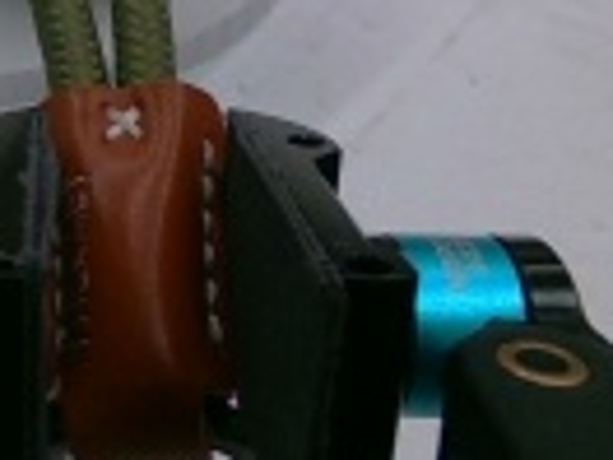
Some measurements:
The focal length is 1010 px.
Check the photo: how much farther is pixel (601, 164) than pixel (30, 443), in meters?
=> 0.244
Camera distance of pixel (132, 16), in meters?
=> 0.102
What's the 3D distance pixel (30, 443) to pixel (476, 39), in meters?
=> 0.284
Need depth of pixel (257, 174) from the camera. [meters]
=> 0.090
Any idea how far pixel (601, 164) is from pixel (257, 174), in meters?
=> 0.247
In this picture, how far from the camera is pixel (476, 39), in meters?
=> 0.340
